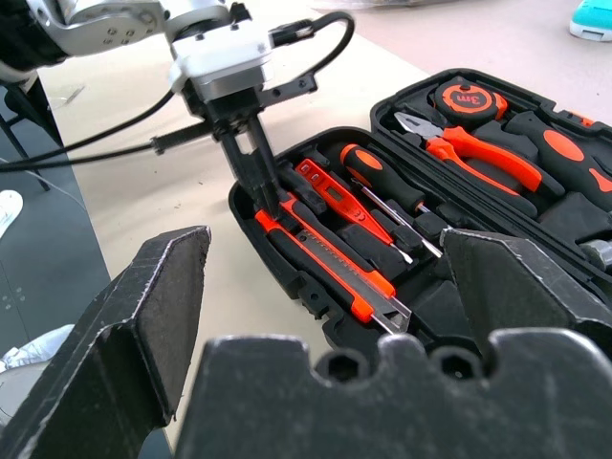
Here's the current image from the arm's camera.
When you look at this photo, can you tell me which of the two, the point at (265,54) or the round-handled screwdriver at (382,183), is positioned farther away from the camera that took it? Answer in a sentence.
It would be the round-handled screwdriver at (382,183).
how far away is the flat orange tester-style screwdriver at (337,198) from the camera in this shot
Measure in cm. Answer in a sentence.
It's 29.2 centimetres away.
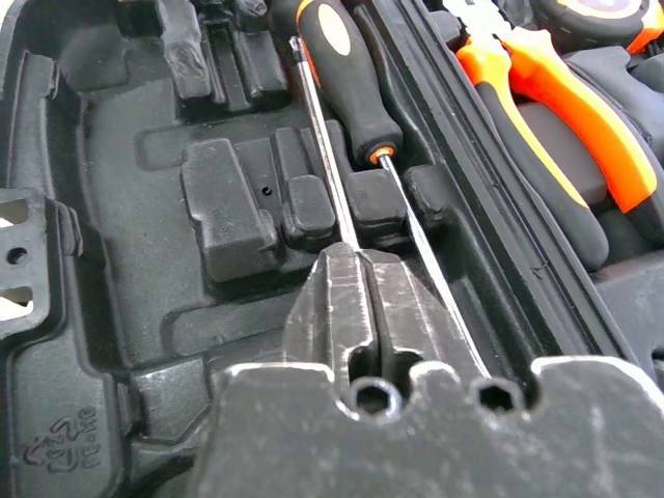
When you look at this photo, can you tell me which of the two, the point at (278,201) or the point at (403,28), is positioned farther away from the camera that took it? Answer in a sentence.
It would be the point at (403,28).
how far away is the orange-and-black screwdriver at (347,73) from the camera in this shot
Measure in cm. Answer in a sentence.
It's 15.2 centimetres away.
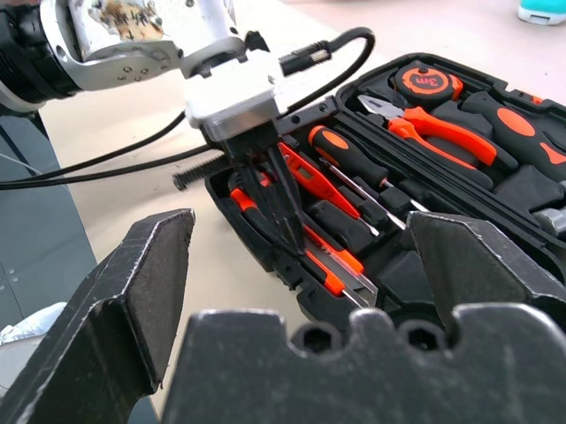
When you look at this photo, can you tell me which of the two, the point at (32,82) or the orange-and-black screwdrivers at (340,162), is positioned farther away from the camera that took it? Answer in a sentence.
It would be the orange-and-black screwdrivers at (340,162).
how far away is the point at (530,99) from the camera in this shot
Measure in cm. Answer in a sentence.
It's 31.8 centimetres away.
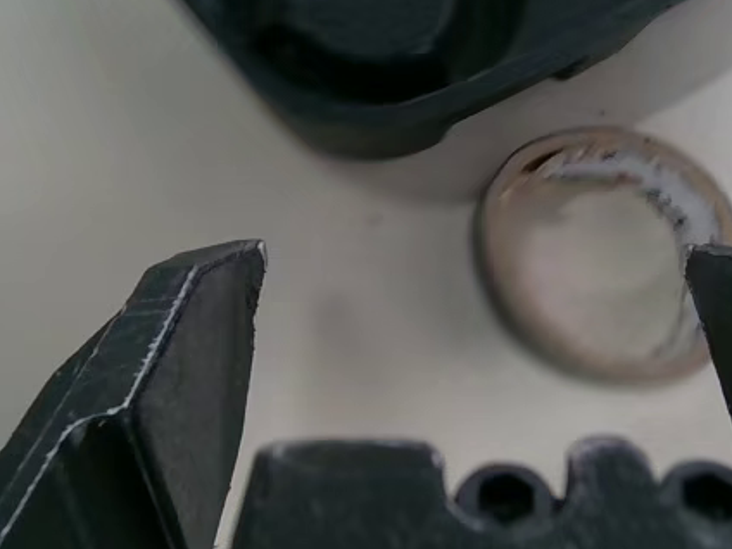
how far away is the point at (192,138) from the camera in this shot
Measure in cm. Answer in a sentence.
It's 13.9 centimetres away.
